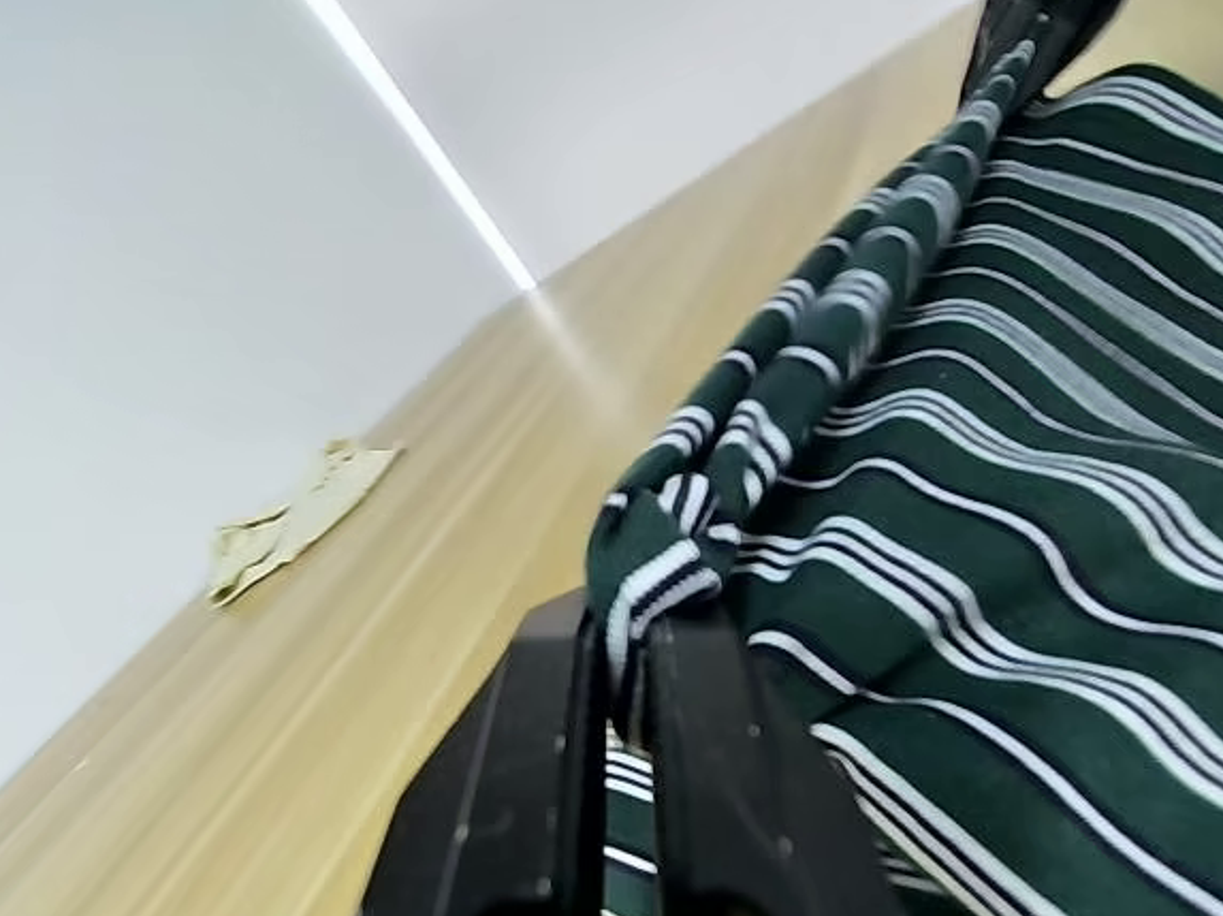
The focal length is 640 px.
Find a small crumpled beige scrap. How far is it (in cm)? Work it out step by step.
Location: (302, 522)
Opposite edges: (208, 584), (378, 448)
Size in pixels = √((378 - 208)² + (584 - 448)²) = 218 px
Real size ≈ 21.9 cm
Depth = focal length · real size / size in pixels = 640 · 21.9 / 218 = 64.3 cm
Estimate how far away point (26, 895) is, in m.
0.34
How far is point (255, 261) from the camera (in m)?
0.75
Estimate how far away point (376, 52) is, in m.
0.86
